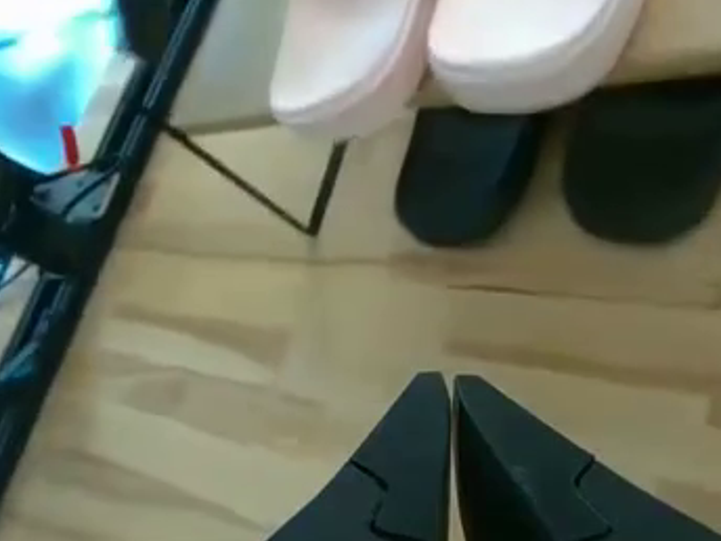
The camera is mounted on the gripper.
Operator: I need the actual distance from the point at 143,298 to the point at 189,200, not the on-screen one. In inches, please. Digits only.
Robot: 4.0
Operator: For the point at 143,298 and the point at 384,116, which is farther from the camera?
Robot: point at 143,298
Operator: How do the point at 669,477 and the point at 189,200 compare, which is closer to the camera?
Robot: point at 669,477
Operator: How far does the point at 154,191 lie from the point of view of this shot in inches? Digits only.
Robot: 27.1
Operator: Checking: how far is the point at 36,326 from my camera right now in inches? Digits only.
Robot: 26.2
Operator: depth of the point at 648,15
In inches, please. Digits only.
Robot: 10.0
